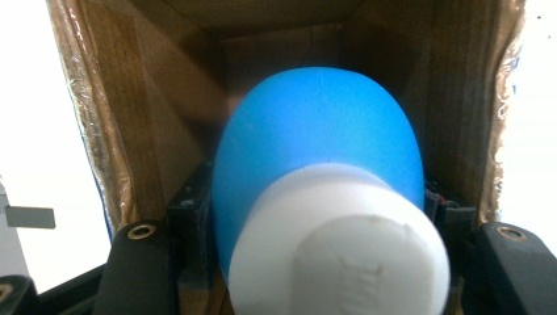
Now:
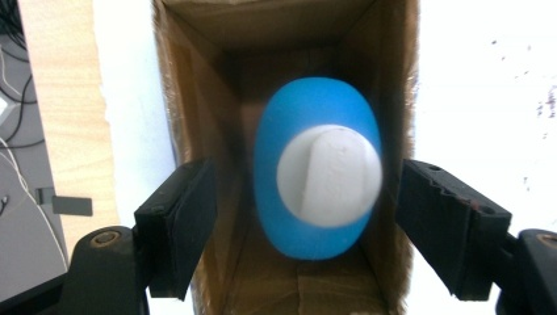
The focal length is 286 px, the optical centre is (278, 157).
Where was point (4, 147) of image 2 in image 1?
out of view
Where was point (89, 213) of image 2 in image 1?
[51, 225]
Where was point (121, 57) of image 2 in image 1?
hidden
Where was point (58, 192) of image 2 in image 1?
[12, 202]
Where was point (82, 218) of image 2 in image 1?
[42, 231]
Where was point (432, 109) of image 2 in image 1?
hidden
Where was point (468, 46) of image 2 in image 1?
hidden
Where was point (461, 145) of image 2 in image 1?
hidden
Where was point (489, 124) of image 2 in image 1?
[527, 117]
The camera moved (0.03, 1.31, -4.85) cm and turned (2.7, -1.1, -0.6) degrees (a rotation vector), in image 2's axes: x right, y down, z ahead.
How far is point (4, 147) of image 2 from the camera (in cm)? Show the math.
Same point in image 1: out of view, so can't triangulate
Depth by eye ≈ 99.5 cm
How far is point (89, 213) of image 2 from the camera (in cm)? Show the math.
Same point in image 1: (51, 225)
Lens distortion: small
Corrected for the turn = (51, 225) rotated by (-2.7, 1.1, 0.6) degrees = (56, 236)
Shift in x = 56 - 89 = -33 px
Pixels from centre = 56 - 278 = -222 px
Depth = (focal length · move right - pixels from centre · move ahead) / shift = (286 · 0.03 - (-222) · (-4.85)) / (-33) = (8.58 - 1076.7) / (-33) = -1068.12 / (-33) = 32.4 cm
